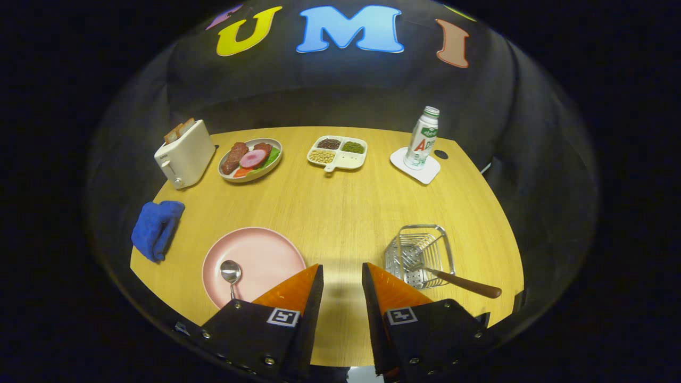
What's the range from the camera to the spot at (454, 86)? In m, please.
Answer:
Close to 0.380 m.
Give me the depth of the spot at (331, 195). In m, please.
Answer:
Roughly 0.369 m.
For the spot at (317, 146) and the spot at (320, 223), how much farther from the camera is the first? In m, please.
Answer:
Close to 0.172 m.
